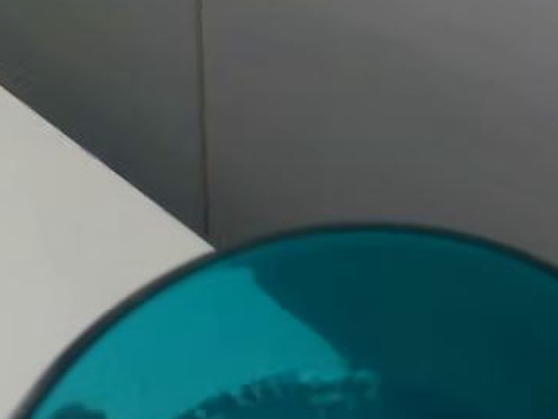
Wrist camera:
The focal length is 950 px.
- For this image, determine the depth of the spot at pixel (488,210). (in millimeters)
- 396 mm
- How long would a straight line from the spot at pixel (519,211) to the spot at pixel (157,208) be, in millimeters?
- 146 mm
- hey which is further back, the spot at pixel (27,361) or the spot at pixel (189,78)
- the spot at pixel (189,78)
